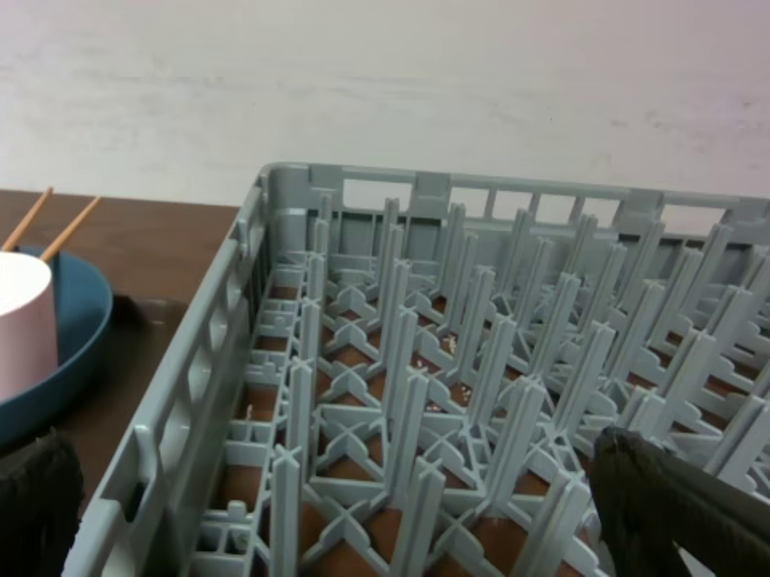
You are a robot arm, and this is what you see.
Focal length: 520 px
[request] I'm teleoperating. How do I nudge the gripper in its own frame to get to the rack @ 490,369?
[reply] 3.7 in right / 3.9 in down / 7.2 in forward
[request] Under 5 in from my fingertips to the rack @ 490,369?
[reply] No
